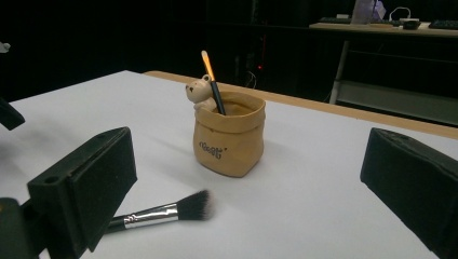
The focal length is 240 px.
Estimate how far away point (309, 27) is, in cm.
104.8
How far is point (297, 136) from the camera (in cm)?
34.4
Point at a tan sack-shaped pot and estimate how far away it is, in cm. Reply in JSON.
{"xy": [228, 135], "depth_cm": 23.7}
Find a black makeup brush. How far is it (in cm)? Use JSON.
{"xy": [192, 208], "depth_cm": 21.0}
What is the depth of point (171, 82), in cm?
57.5
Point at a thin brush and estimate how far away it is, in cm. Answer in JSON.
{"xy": [216, 96], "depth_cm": 26.2}
